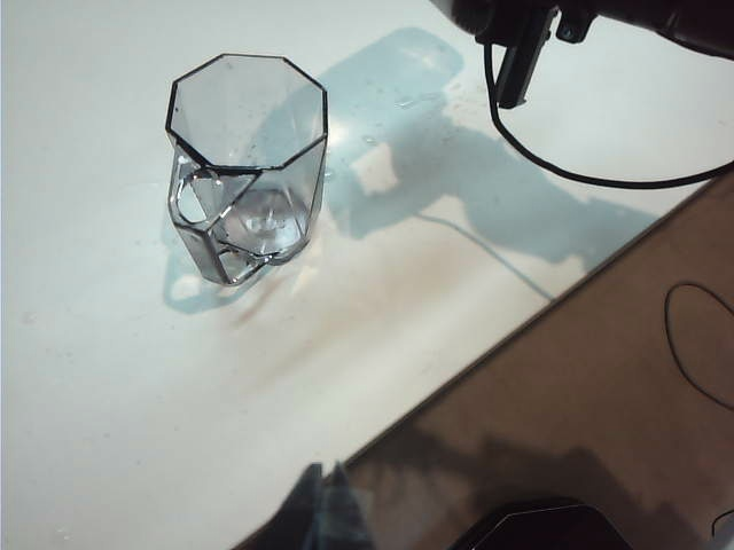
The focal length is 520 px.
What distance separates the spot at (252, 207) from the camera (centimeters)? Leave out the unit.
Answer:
26.9
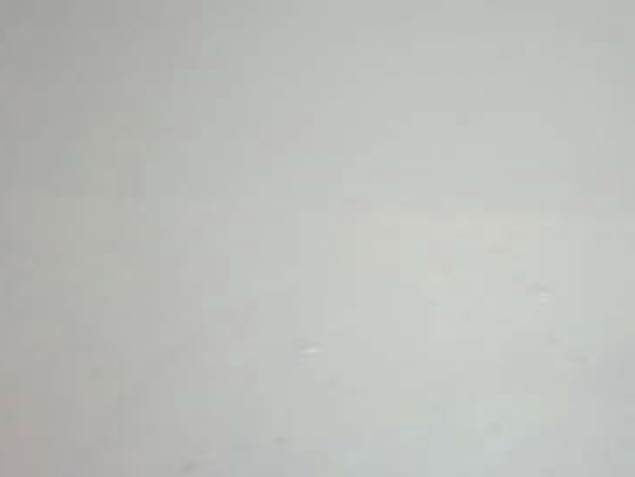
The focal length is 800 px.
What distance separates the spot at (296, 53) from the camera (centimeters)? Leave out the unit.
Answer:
43.8
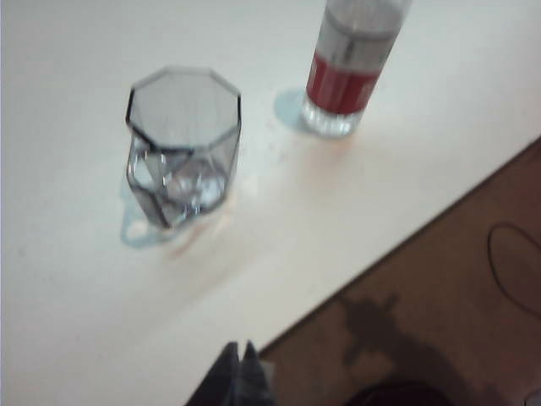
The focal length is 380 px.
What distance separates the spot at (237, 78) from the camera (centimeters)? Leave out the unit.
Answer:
43.5
